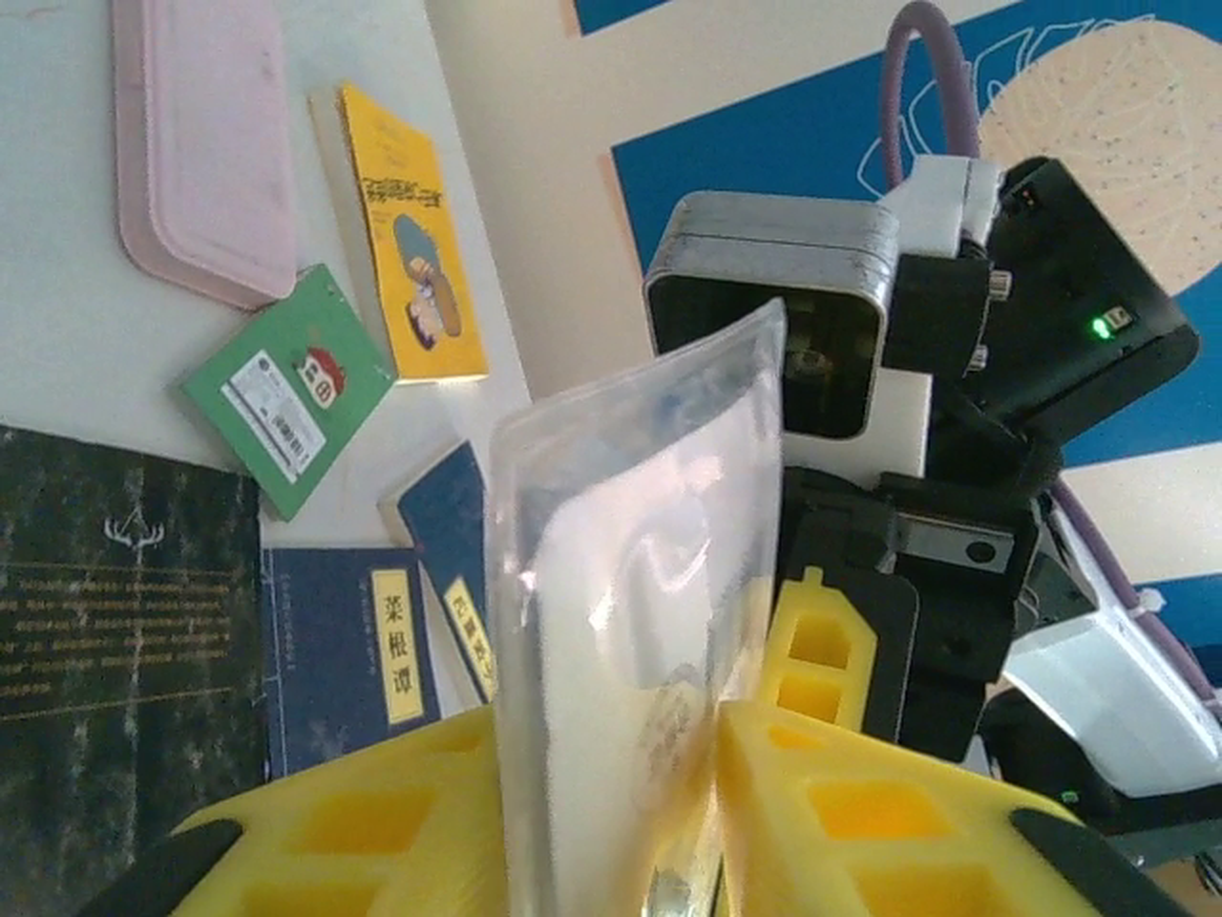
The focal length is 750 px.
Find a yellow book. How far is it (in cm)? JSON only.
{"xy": [417, 276], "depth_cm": 57.6}
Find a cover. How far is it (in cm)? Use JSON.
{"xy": [134, 726], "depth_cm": 30.0}
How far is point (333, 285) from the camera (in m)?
0.48
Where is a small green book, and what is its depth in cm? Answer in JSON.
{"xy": [291, 390], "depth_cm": 42.2}
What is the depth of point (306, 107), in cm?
51.2
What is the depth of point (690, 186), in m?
0.75
